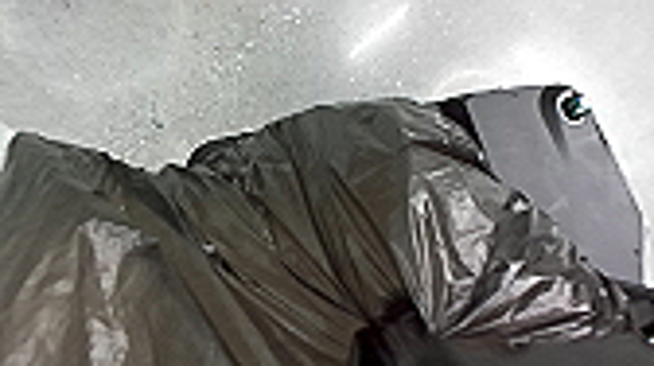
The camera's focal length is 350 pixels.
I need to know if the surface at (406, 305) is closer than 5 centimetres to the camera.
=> no
